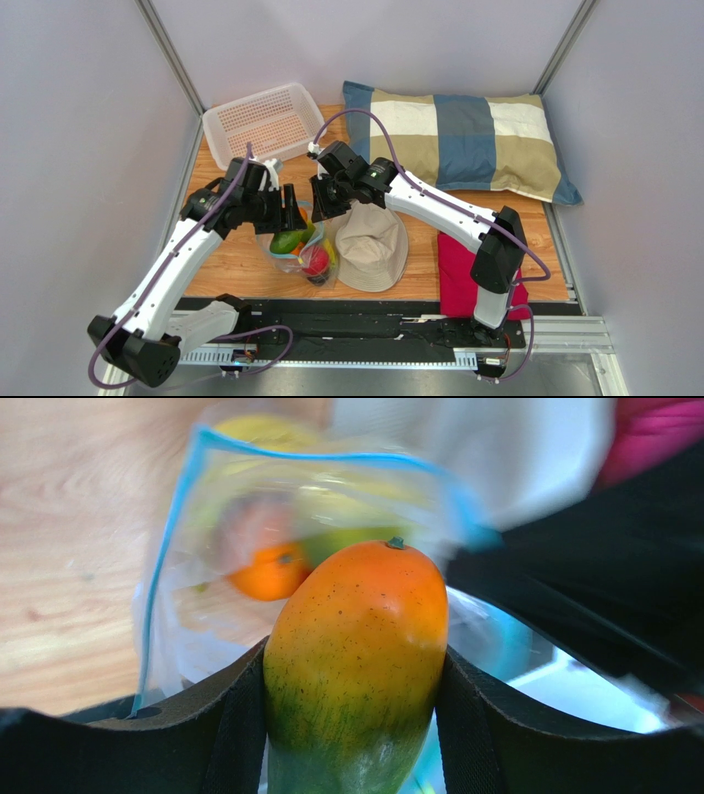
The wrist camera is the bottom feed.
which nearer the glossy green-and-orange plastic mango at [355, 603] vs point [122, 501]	The glossy green-and-orange plastic mango at [355, 603]
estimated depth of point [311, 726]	10.8 cm
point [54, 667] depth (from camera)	27.2 cm
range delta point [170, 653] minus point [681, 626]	19.6 cm
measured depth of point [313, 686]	10.8 cm
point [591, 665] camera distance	12.7 cm
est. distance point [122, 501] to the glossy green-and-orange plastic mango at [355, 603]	22.7 cm
